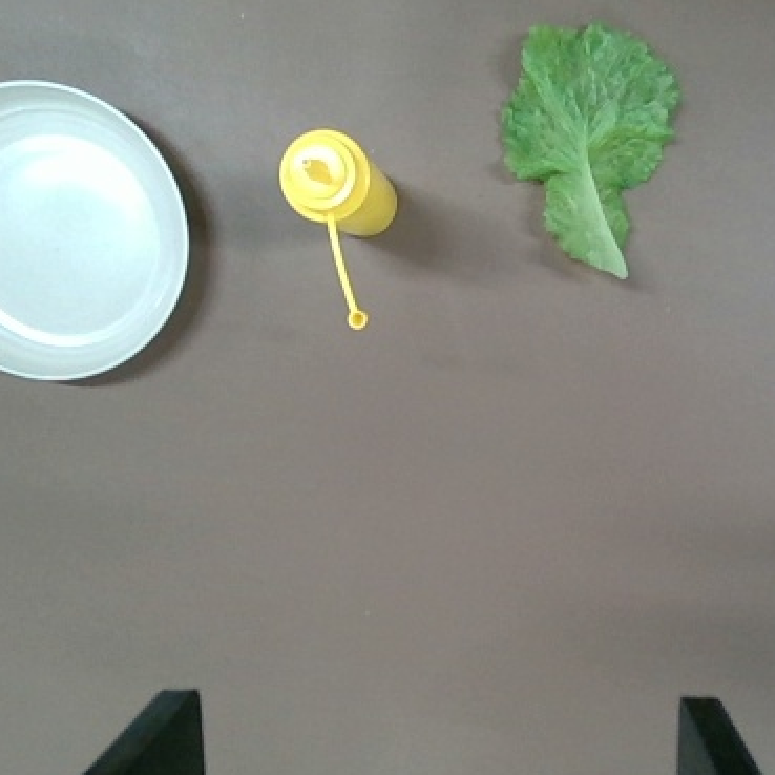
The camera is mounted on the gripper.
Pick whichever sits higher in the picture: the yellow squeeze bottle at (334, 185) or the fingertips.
The yellow squeeze bottle at (334, 185).
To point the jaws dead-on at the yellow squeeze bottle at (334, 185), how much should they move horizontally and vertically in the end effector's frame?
7 cm left, 15 cm up.
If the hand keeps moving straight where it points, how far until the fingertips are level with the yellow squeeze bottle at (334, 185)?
28 cm.
